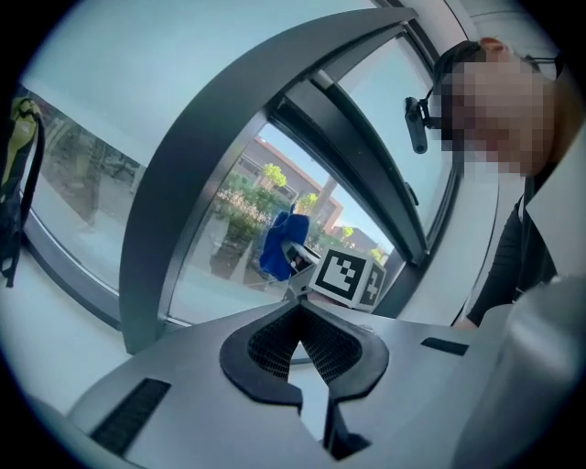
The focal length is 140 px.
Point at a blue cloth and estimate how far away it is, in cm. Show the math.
Pixel: (276, 245)
Edge pixels: (270, 275), (295, 214)
Apparent span = √((295 − 270)² + (275 − 214)²) = 66 px
Actual span ≈ 13.7 cm
Distance = focal length × actual span ÷ apparent span = 140 × 13.7 ÷ 66 = 29.1 cm
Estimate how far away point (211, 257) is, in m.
0.311
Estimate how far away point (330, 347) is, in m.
0.070
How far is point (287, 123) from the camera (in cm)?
24.2
